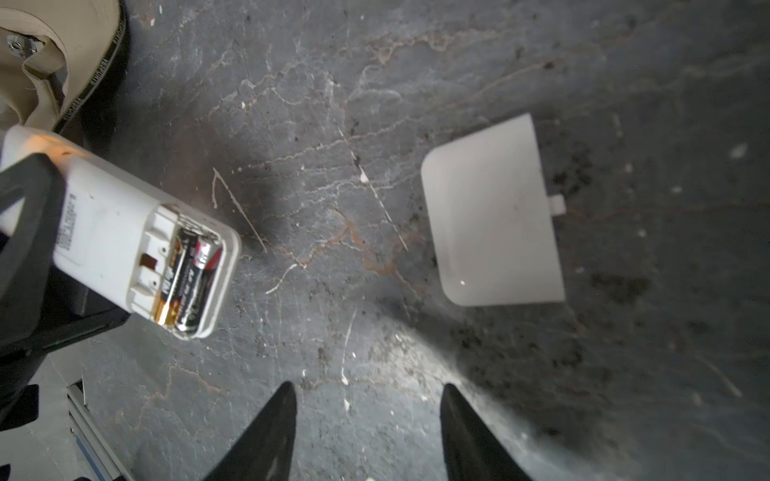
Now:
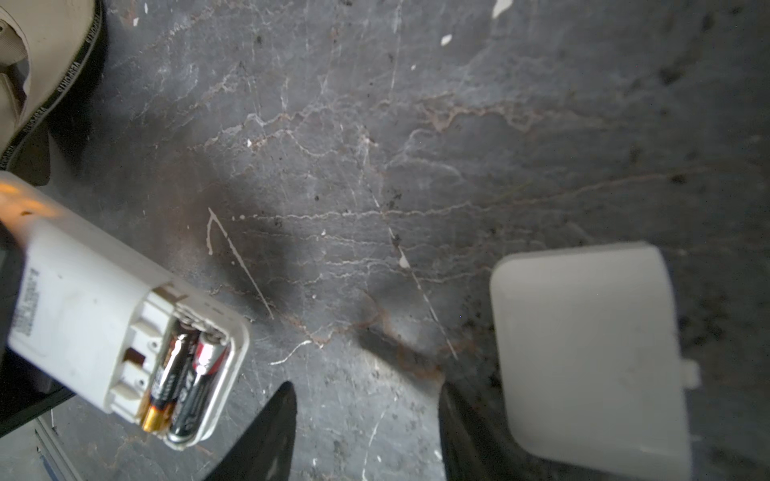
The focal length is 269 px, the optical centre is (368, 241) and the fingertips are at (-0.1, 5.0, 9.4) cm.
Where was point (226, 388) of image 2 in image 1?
[222, 287]
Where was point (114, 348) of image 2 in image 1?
[132, 250]
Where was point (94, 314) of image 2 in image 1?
[117, 224]
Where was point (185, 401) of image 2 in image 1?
[188, 293]
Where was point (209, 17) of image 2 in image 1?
[209, 7]
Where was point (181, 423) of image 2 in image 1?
[186, 314]
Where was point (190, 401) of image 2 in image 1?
[192, 294]
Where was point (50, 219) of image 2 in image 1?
[83, 157]
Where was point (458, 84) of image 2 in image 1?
[394, 24]
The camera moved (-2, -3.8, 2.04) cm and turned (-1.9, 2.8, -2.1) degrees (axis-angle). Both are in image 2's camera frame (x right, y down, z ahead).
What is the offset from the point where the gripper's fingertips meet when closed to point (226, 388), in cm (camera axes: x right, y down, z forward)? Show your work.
In image 1: (222, 287)
Lens distortion: small
With the camera's turn undone = (222, 287) rotated by (1.9, -2.8, 2.1) degrees = (204, 273)
Disparity in y = 273 - 388 = -115 px
Pixels from centre = 273 - 241 = 32 px
Depth = (focal length * move down - pixels from centre * move ahead) / disparity = (269 * (-3.8) - 32 * 2.04) / (-115) = (-1022.2 - 65.28) / (-115) = -1087.48 / (-115) = 9.5 cm
Right of the camera: about -5.0 cm
Down from the camera: about 4.9 cm
From the fingertips = (right, down, depth) - fingertips = (-5.0, 4.9, 9.5) - (-0.1, 5.0, 9.4) = (-4.9, -0.1, 0.1) cm
Is that point where the fingertips would close? maybe
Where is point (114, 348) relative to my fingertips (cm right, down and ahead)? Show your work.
In image 1: (132, 250)
Lens distortion: small
With the camera's turn undone = (132, 250) rotated by (1.9, -2.8, 2.1) degrees = (108, 232)
Disparity in y = 232 - 348 = -116 px
Pixels from centre = 232 - 241 = -9 px
Depth = (focal length * move down - pixels from centre * move ahead) / disparity = (269 * (-3.8) - (-9) * 2.04) / (-116) = (-1022.2 - (-18.36)) / (-116) = -1003.84 / (-116) = 8.7 cm
Right of the camera: about -8.3 cm
Down from the camera: about 3.2 cm
From the fingertips = (right, down, depth) - fingertips = (-8.3, 3.2, 8.7) - (-0.1, 5.0, 9.4) = (-8.2, -1.8, -0.7) cm
Is that point where the fingertips would close? no
